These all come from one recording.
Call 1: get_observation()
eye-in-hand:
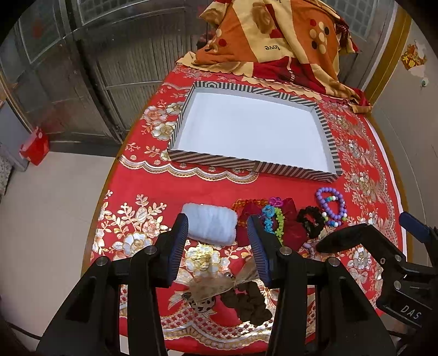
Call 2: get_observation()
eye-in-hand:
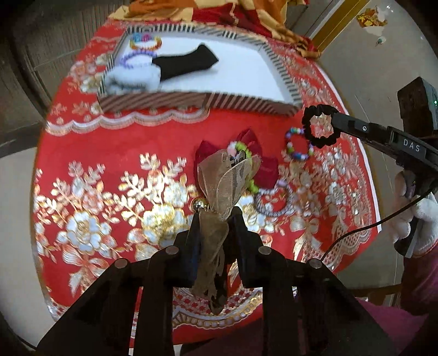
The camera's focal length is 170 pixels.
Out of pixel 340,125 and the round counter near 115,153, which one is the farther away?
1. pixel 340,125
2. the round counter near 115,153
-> 2. the round counter near 115,153
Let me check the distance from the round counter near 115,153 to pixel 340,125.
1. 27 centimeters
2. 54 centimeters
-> 1. 27 centimeters
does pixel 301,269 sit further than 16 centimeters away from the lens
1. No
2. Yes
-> 1. No
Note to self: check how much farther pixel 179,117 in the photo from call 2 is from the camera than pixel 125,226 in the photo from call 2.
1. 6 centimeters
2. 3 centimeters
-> 1. 6 centimeters
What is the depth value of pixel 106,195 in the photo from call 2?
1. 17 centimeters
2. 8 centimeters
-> 1. 17 centimeters
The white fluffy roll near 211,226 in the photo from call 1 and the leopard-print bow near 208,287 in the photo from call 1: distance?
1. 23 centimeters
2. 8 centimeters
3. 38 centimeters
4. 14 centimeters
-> 2. 8 centimeters
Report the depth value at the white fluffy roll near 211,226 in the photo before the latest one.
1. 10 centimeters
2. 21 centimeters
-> 2. 21 centimeters
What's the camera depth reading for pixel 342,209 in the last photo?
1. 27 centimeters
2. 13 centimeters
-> 1. 27 centimeters
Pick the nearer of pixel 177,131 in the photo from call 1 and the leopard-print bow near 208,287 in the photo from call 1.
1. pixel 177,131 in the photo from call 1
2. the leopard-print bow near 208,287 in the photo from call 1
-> 2. the leopard-print bow near 208,287 in the photo from call 1
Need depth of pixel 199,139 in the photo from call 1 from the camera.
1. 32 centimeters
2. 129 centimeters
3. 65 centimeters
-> 1. 32 centimeters
